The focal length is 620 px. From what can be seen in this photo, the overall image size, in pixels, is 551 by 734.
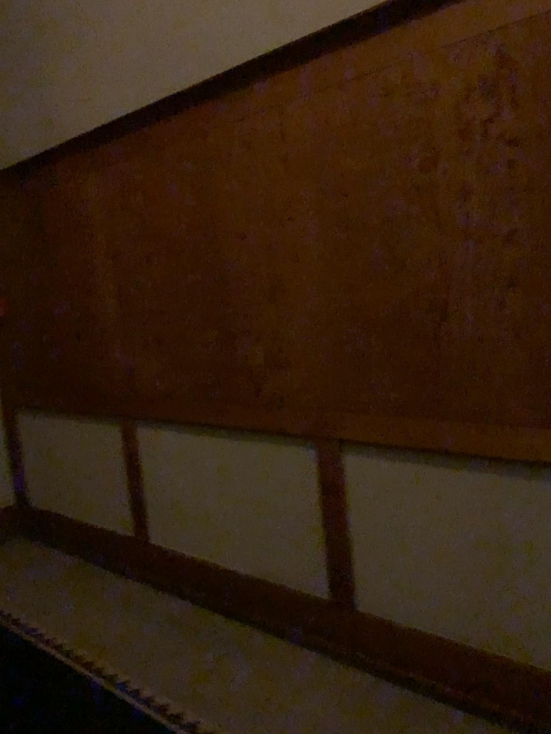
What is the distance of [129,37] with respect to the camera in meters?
2.72

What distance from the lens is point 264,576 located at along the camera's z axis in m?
2.64

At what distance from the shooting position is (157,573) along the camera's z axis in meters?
3.11

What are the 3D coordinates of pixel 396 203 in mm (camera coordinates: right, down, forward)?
(385, -491, 1944)

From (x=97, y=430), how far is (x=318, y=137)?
202 cm

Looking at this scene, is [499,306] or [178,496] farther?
[178,496]

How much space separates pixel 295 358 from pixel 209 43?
4.21 feet

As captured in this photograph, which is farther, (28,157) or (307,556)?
(28,157)

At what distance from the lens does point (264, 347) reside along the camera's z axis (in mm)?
2416

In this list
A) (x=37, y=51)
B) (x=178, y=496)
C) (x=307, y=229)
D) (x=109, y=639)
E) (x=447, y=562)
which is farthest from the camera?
(x=37, y=51)

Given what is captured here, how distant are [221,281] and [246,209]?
1.04ft

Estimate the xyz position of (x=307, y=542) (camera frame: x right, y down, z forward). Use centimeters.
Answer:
(13, 73, 245)

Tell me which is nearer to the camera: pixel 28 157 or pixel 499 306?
pixel 499 306

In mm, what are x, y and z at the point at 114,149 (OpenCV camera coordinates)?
(-740, -975, 2857)

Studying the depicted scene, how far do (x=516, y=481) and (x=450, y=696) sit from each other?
798 millimetres

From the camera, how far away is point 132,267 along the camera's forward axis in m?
2.88

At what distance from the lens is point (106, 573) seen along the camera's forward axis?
3.33 metres

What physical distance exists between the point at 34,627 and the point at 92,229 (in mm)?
1899

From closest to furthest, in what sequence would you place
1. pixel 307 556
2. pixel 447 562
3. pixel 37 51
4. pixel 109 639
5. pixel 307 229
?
pixel 447 562 → pixel 307 229 → pixel 307 556 → pixel 109 639 → pixel 37 51

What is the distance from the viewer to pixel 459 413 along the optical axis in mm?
1913

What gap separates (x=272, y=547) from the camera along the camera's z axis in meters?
2.59

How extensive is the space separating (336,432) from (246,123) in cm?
120

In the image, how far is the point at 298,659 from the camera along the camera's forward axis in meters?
2.38
